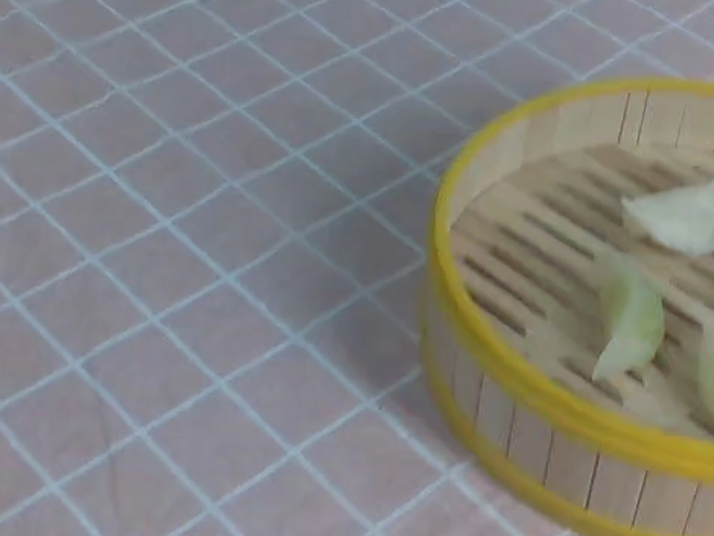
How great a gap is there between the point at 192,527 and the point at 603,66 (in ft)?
1.187

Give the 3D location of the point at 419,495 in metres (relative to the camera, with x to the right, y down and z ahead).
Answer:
(0.025, 0.090, 0.550)

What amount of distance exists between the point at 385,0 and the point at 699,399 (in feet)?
1.155

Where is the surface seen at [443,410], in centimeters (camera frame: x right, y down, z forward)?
(3.6, 5.8, 56.7)

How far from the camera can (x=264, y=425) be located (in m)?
0.577

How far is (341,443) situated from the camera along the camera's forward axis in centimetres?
57.0

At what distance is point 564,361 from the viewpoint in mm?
558

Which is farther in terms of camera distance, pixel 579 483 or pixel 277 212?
pixel 277 212

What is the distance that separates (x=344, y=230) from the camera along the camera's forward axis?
25.99 inches

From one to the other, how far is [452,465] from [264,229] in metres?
0.163

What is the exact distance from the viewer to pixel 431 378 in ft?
1.872

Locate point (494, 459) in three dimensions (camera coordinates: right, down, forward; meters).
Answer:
(0.054, 0.075, 0.546)

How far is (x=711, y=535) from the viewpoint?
1.668 feet

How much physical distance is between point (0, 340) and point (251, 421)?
122mm

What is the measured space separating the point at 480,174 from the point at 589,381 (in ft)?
0.352

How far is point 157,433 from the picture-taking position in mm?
574

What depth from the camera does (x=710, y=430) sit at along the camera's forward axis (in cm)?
53.7

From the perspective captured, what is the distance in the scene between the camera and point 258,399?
0.586 meters

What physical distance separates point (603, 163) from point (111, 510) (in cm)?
26.6

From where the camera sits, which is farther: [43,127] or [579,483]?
[43,127]
